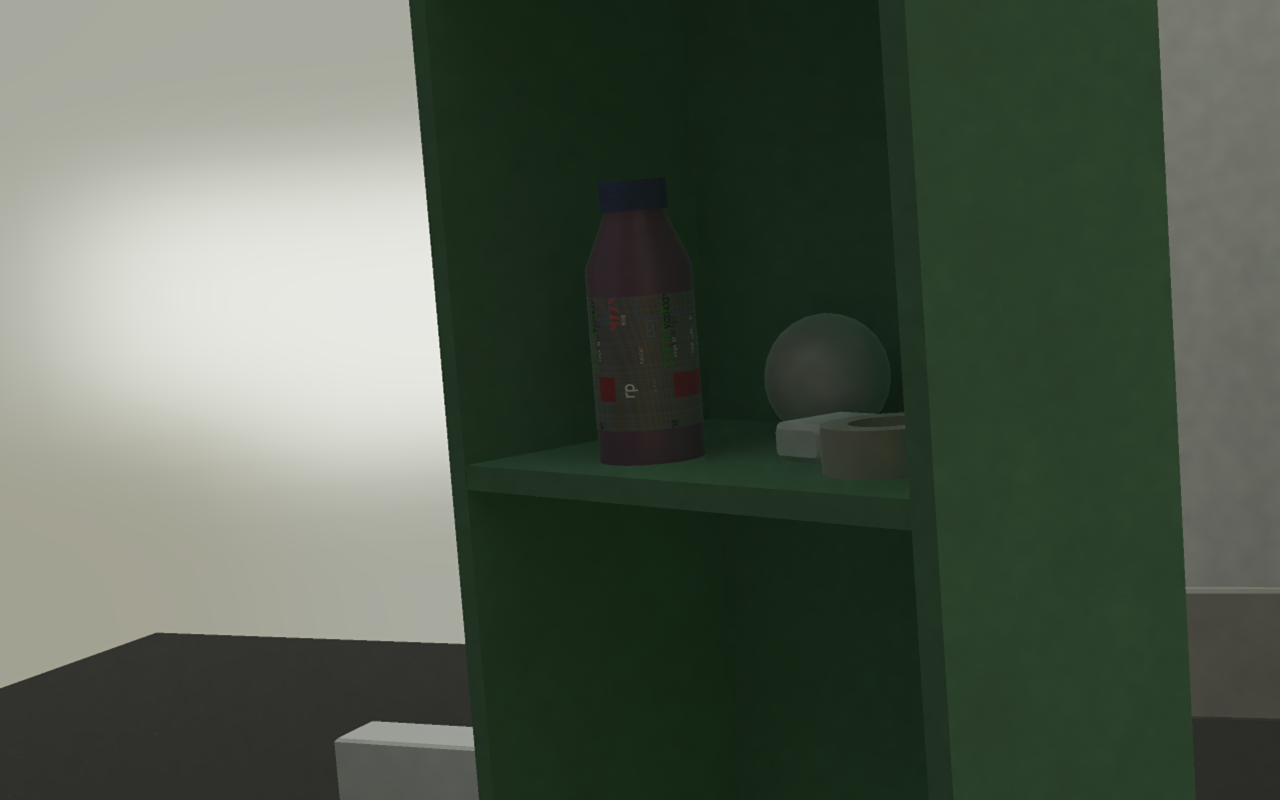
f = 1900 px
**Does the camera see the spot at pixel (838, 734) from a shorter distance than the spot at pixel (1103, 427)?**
No

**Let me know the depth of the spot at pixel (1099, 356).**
~0.740 m

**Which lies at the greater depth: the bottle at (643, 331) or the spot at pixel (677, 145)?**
The spot at pixel (677, 145)

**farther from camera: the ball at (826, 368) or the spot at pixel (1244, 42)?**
The spot at pixel (1244, 42)

